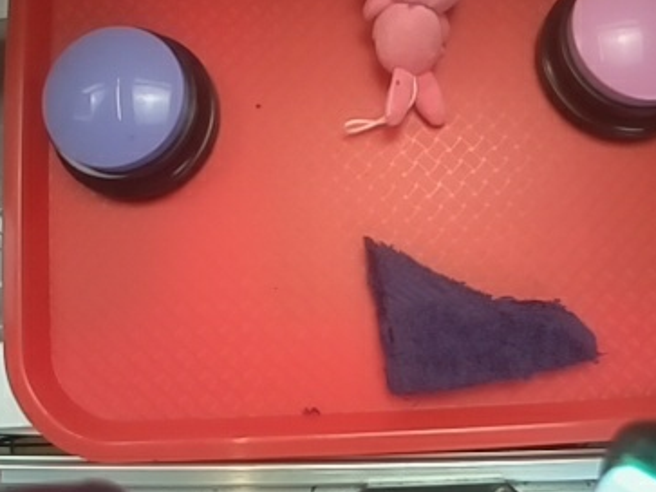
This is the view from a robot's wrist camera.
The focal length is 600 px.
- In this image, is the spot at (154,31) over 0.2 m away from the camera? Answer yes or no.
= yes
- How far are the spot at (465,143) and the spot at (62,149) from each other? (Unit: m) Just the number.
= 0.198
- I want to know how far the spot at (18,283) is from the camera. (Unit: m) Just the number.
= 0.303
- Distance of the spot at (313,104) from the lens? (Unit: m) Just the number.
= 0.317
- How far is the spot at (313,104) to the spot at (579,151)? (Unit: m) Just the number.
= 0.139
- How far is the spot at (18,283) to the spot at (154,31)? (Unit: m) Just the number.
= 0.143
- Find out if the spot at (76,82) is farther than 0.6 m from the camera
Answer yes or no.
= no
